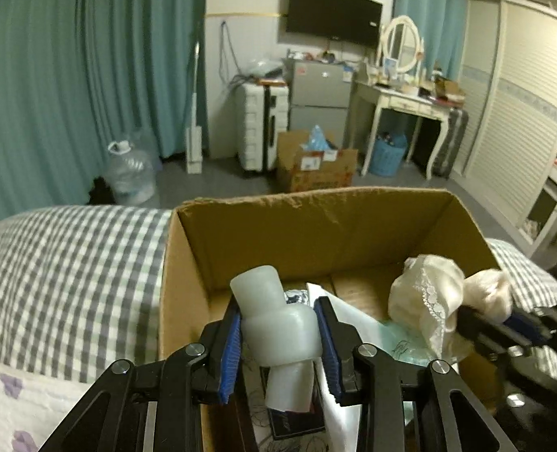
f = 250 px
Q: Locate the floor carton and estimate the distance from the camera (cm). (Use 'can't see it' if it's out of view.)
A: <315, 166>, 135 cm
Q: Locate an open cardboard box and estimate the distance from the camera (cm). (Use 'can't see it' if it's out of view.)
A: <312, 227>, 18 cm
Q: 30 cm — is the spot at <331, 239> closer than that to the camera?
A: Yes.
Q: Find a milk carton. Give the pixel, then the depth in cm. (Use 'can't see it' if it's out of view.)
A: can't see it
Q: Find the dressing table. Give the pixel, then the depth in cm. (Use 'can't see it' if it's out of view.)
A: <405, 97>, 145 cm
